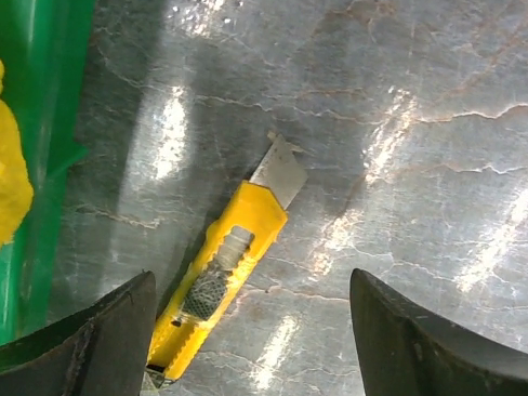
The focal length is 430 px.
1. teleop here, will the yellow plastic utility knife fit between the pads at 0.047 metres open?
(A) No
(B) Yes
B
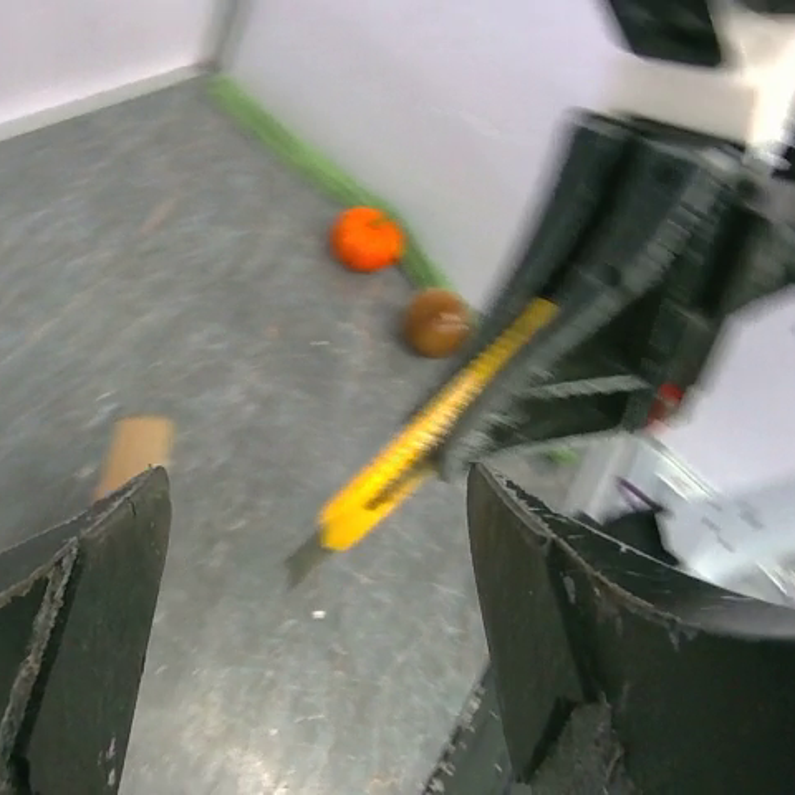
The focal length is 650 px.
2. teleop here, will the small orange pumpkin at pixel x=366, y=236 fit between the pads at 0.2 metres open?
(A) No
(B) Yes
B
